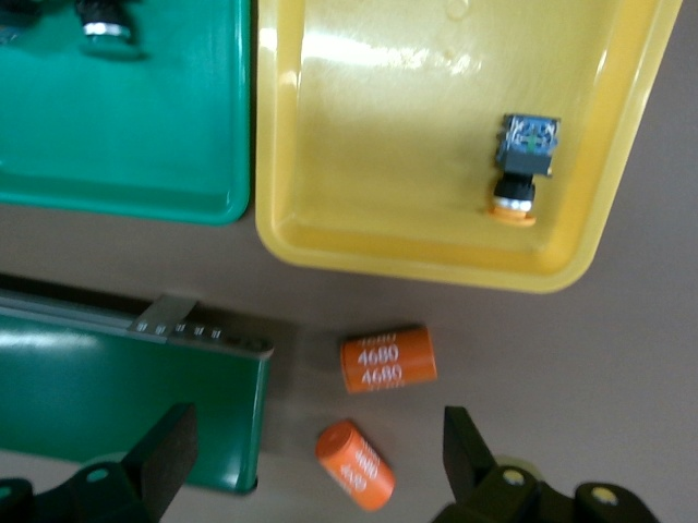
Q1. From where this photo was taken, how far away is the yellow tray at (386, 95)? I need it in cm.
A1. 31.5 cm.

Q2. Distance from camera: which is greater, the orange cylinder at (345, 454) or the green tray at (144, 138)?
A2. The orange cylinder.

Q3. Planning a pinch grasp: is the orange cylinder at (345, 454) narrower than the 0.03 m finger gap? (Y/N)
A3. N.

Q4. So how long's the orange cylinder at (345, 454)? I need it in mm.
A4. 94 mm.

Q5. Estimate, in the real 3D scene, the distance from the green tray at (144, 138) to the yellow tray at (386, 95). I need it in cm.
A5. 19.7 cm.

